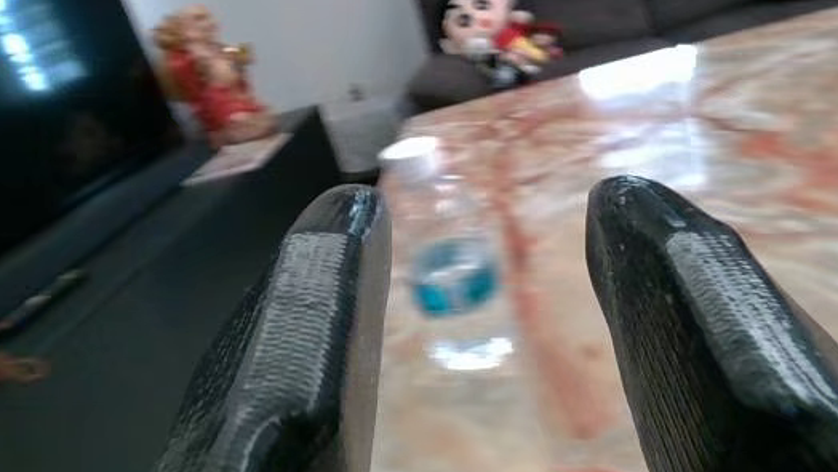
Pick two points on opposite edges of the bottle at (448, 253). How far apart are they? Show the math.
True size ≈ 13.9 cm
Endpoints: (419, 137), (479, 370)
Apparent size = √((479 − 419)² + (370 − 137)²) = 241 px
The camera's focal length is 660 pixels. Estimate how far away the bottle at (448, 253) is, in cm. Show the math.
Distance = focal length × true size ÷ apparent size = 660 × 13.9 ÷ 241 = 38.1 cm
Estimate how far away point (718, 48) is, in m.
0.884
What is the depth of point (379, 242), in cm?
8.9
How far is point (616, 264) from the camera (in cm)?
8.8
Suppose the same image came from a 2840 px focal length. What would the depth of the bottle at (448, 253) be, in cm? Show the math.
Distance = focal length × true size ÷ apparent size = 2840 × 13.9 ÷ 241 = 163.8 cm
